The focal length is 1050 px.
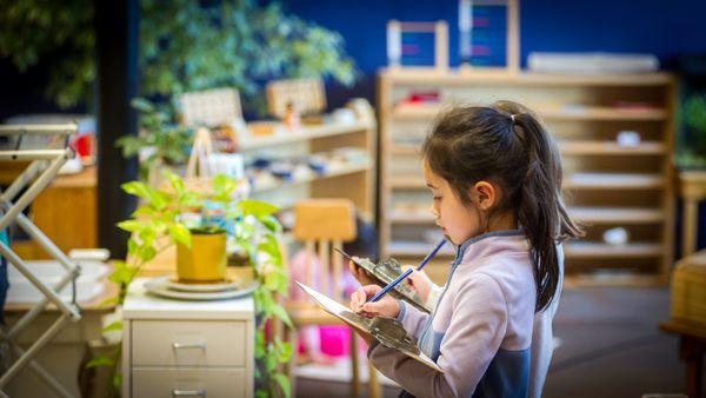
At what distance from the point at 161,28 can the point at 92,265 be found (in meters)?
3.07

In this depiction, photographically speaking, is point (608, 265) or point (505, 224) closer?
point (505, 224)

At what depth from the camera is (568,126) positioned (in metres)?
8.41

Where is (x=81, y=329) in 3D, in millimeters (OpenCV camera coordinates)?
(-908, 435, 3523)

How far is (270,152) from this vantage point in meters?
6.96

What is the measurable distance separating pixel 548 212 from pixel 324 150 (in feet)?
18.5

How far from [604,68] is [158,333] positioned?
579 centimetres

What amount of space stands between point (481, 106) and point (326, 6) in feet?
20.3

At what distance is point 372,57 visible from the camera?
8.21 m

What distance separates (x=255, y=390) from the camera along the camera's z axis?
3.31m

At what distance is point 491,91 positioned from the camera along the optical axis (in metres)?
8.25

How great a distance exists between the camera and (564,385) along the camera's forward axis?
5.21 metres

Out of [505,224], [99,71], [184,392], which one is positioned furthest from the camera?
[99,71]

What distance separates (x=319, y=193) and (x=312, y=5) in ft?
5.19

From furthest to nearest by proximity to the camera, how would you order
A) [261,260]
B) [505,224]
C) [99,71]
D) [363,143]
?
[363,143], [99,71], [261,260], [505,224]

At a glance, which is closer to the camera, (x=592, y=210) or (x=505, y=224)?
(x=505, y=224)

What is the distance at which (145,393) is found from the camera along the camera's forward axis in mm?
2906

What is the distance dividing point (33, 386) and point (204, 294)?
871mm

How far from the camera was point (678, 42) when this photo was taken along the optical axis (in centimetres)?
838

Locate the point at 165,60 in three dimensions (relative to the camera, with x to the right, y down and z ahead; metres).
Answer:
(-1.21, -0.89, 6.80)

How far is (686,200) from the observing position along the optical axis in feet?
26.0

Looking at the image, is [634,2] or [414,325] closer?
[414,325]

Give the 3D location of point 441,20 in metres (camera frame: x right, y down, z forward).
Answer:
(0.69, -1.39, 8.23)
